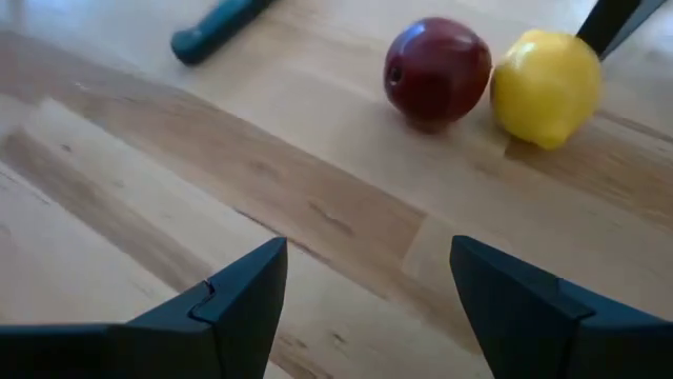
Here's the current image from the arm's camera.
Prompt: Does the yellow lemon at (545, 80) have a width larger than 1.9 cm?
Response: yes

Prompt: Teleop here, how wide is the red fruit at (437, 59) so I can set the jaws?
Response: 5 cm

